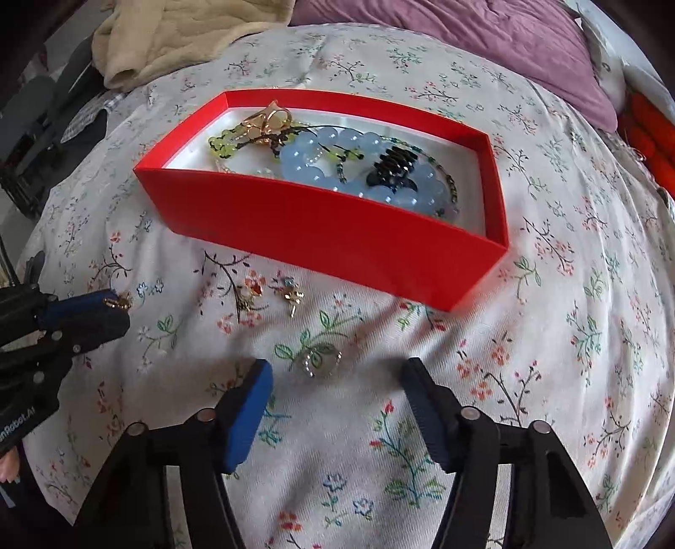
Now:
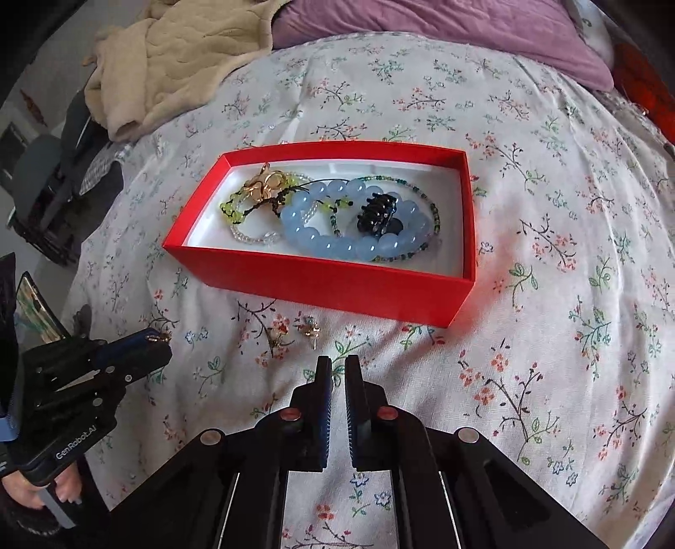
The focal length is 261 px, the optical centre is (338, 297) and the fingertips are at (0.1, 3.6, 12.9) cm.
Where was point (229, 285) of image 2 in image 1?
[199, 230]
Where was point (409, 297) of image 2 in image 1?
[420, 262]
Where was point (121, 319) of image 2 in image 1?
[71, 264]
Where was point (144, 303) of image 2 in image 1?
[99, 246]
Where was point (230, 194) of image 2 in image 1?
[223, 131]
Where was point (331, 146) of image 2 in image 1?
[346, 99]
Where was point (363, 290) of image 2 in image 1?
[370, 246]
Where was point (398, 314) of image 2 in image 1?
[397, 288]
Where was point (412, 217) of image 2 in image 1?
[430, 181]
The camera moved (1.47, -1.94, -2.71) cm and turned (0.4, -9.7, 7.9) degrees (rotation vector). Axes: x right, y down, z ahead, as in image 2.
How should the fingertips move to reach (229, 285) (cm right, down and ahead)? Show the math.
Same point in image 1: (199, 230)
Lens distortion: too large to triangulate
Depth by eye ≈ 17.2 cm
Right of the camera ≈ -7.7 cm
Down from the camera ≈ -0.8 cm
From the fingertips = (right, down, depth) - fingertips = (-7.7, -0.8, 17.2) - (0.1, 3.6, 12.9) = (-7.8, -4.4, 4.3) cm
Would closing now pinch that exact spot? no
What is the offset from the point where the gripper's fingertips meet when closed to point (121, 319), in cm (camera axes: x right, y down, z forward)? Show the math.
Same point in image 1: (71, 264)
Lens distortion: too large to triangulate
Depth by eye ≈ 19.8 cm
Right of the camera ≈ -22.3 cm
Down from the camera ≈ 2.3 cm
From the fingertips = (right, down, depth) - fingertips = (-22.3, 2.3, 19.8) - (0.1, 3.6, 12.9) = (-22.4, -1.3, 6.9) cm
Would closing now pinch that exact spot? no
